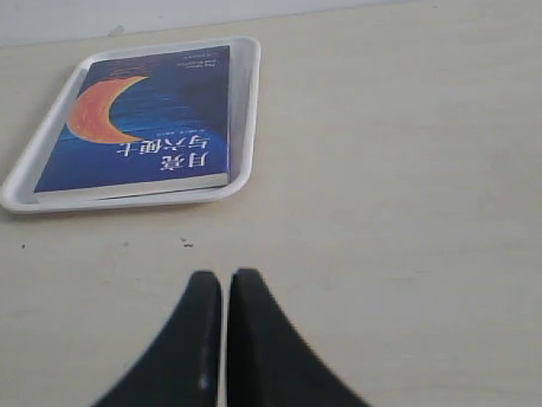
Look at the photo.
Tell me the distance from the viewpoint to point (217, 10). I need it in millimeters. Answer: 650
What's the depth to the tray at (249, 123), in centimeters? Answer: 46.9
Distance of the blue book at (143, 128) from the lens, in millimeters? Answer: 482
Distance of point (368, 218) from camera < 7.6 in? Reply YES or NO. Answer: NO
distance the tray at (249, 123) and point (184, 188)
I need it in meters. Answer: 0.084
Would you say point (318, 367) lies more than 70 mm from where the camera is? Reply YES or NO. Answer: YES
